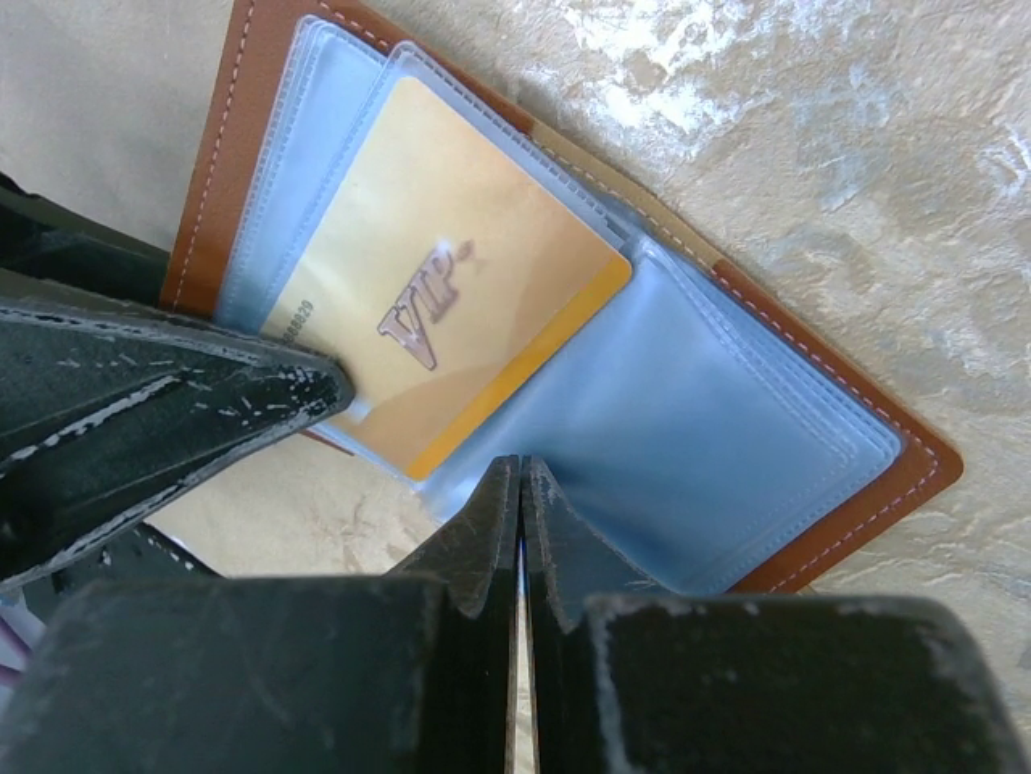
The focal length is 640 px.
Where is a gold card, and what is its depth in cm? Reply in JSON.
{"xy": [445, 274], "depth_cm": 12.8}
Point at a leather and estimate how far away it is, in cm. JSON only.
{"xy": [928, 466], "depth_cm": 11.3}
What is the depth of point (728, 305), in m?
0.11
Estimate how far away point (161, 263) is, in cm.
15.2
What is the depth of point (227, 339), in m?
0.13
